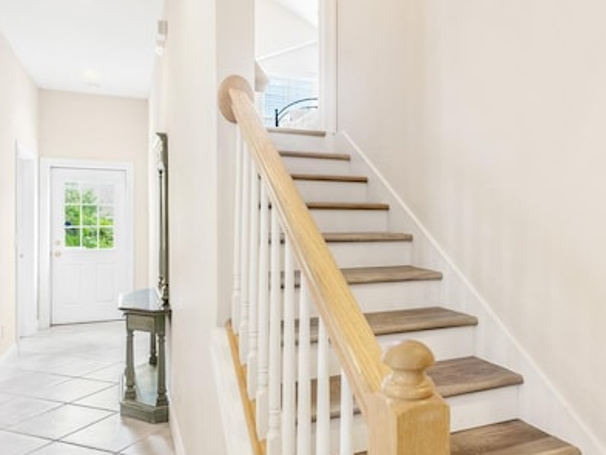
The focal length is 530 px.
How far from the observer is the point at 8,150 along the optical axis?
5.28 metres

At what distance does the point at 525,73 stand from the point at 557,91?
20 cm

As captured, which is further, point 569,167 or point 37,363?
point 37,363

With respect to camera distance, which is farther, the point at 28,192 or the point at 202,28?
the point at 28,192

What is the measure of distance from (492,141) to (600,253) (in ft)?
2.29

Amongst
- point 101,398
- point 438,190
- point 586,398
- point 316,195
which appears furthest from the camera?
point 101,398

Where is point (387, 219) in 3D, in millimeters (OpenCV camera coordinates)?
(472, -43, 2905)

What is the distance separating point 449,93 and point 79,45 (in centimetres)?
408

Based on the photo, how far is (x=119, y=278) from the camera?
7.18 m

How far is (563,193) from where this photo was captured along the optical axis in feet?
5.83

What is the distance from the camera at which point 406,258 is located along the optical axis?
105 inches

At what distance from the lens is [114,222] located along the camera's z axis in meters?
7.17

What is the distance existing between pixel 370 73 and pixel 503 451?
2234 millimetres

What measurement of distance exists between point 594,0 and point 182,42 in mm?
2041

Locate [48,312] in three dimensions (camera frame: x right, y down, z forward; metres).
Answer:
(-3.01, 1.01, 6.85)

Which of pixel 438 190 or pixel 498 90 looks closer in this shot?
pixel 498 90

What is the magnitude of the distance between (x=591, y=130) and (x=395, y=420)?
1.42 metres

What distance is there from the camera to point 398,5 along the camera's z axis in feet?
9.41

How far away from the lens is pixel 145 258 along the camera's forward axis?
23.8ft

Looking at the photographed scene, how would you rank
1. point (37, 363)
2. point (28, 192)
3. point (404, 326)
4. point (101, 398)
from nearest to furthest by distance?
1. point (404, 326)
2. point (101, 398)
3. point (37, 363)
4. point (28, 192)

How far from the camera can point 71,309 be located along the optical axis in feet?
22.9

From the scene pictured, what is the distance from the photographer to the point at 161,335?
3.51m

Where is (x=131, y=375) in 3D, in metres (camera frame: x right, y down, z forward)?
(-1.12, 0.98, 3.72)
